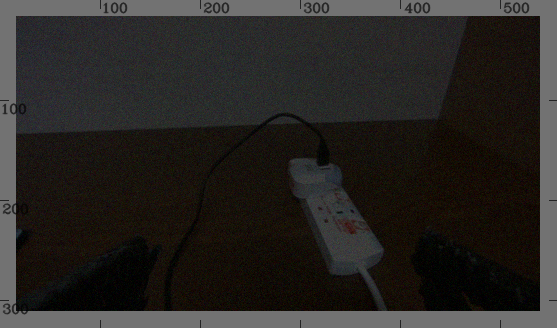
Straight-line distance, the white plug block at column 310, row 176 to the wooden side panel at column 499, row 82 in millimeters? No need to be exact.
Approximately 485 mm.
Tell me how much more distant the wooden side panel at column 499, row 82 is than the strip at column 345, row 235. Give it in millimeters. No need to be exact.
Approximately 232 mm.
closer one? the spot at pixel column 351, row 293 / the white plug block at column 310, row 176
The spot at pixel column 351, row 293.
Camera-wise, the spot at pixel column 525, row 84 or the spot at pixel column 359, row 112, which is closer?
The spot at pixel column 525, row 84.
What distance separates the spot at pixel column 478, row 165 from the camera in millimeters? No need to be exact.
Approximately 504 mm.
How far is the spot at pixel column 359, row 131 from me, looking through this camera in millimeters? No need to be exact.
Approximately 624 mm.
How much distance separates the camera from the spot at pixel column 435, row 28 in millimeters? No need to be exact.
Approximately 589 mm.
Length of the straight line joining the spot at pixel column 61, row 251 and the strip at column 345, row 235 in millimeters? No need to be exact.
Approximately 325 mm.
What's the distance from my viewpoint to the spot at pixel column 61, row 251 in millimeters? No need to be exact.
Approximately 300 mm.
